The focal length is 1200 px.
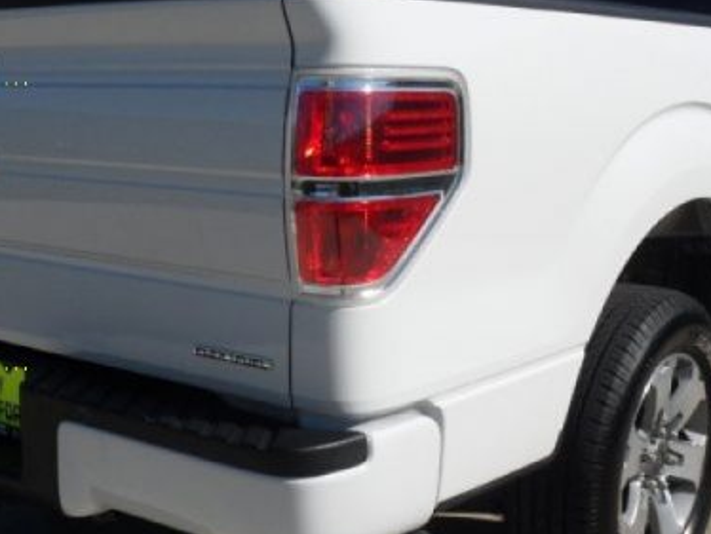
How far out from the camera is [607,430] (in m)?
2.73

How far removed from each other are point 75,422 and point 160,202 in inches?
19.0

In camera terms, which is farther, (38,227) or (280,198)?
(38,227)

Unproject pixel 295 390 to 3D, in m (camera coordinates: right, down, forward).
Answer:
(-0.11, 0.23, 2.20)

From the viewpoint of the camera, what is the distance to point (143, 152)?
236 centimetres

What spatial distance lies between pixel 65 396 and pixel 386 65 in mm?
952

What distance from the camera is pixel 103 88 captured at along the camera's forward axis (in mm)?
2431

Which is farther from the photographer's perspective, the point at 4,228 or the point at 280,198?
the point at 4,228

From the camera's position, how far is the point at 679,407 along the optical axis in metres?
3.21

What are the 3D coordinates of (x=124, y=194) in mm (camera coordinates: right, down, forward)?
(-461, -144, 2404)

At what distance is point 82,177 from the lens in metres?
2.47

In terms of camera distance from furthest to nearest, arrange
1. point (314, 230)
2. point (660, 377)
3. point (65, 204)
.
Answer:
point (660, 377)
point (65, 204)
point (314, 230)

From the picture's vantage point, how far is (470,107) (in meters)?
2.28

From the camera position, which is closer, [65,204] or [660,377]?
[65,204]

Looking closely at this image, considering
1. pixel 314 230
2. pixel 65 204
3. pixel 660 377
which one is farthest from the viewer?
pixel 660 377

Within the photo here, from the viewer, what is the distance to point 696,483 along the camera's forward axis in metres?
3.31

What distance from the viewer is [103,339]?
99.3 inches

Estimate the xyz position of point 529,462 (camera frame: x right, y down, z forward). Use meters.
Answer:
(0.37, 0.42, 2.56)

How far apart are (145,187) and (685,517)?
1845 mm

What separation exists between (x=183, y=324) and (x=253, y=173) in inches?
14.3

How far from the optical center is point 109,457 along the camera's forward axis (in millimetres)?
2371

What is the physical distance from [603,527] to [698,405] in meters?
0.64

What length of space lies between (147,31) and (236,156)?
0.35m
